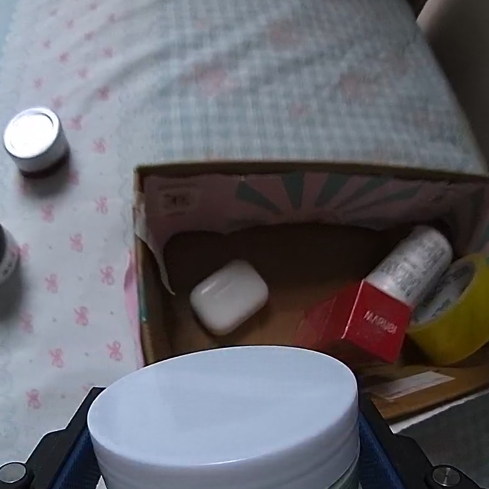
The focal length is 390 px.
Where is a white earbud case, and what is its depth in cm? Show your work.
Position in the image: (229, 297)
Opposite edges: (197, 322), (258, 273)
Size in the image = sqrt((258 - 197)**2 + (322 - 273)**2) = 78 px
Real size ~ 6.0 cm
Distance from the camera = focal length * real size / size in the image = 390 * 6.0 / 78 = 30.0 cm
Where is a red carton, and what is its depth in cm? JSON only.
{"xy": [366, 321], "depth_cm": 22.5}
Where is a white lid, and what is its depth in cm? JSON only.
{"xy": [231, 480], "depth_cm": 6.3}
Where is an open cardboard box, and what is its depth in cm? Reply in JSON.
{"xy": [298, 179], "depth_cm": 25.9}
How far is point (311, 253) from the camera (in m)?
0.335
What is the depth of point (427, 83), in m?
0.414
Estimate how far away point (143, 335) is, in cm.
20.6
